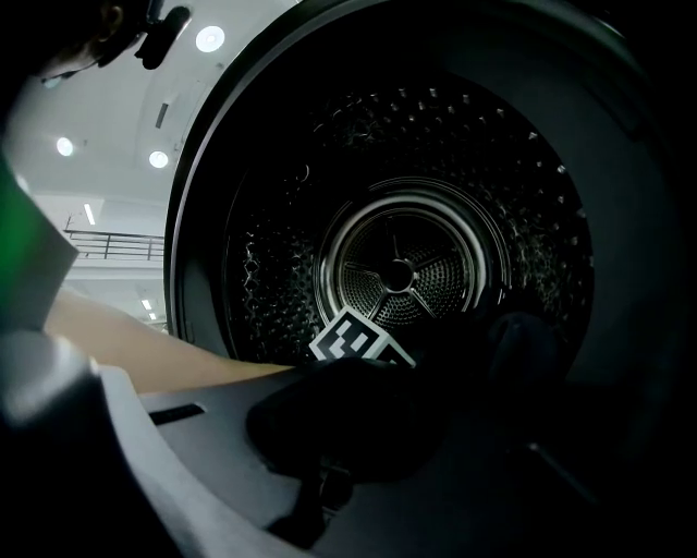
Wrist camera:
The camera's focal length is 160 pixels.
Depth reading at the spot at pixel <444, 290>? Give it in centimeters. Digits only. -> 41.0
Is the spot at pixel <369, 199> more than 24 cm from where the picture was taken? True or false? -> True
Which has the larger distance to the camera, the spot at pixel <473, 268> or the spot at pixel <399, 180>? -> spot at pixel <399, 180>
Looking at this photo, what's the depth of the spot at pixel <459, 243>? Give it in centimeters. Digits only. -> 39.0
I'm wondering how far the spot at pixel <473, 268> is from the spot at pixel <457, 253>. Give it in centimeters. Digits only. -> 5.8
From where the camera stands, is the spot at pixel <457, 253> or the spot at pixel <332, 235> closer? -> spot at pixel <457, 253>
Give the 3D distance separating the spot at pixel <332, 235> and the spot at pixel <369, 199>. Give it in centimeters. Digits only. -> 18.0
